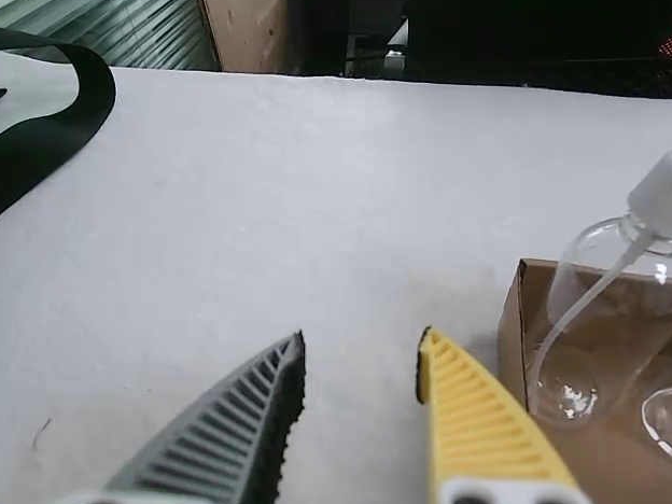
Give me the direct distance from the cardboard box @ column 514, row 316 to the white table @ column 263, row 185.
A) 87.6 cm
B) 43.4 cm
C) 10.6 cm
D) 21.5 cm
D) 21.5 cm
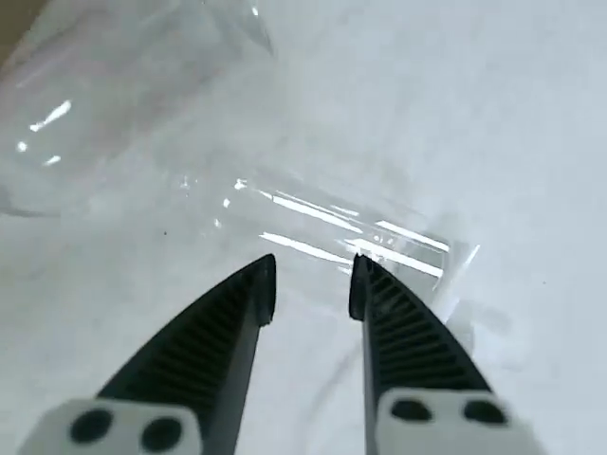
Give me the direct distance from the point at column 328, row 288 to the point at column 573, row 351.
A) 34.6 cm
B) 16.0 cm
B) 16.0 cm
